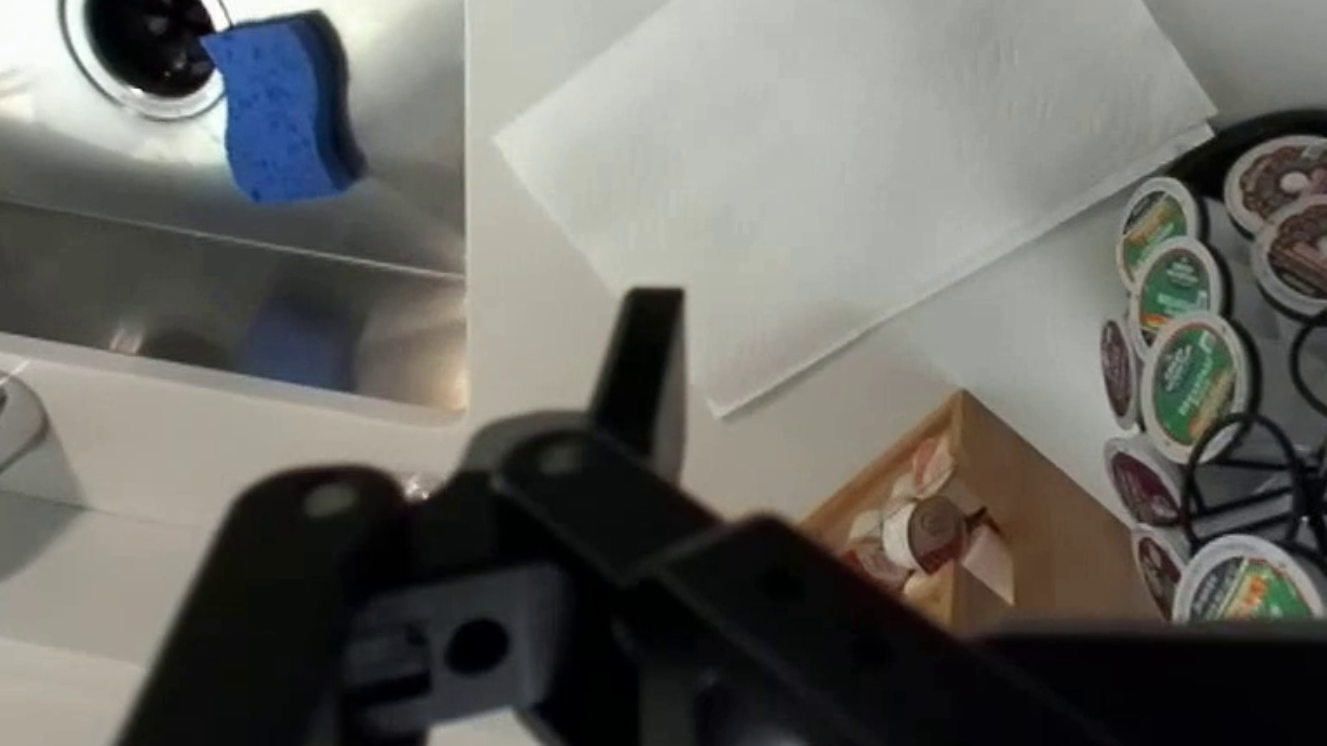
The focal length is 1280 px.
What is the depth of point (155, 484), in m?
0.747
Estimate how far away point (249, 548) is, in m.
0.100
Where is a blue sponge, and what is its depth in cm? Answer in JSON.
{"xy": [294, 162], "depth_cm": 81.7}
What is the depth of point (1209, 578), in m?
0.361
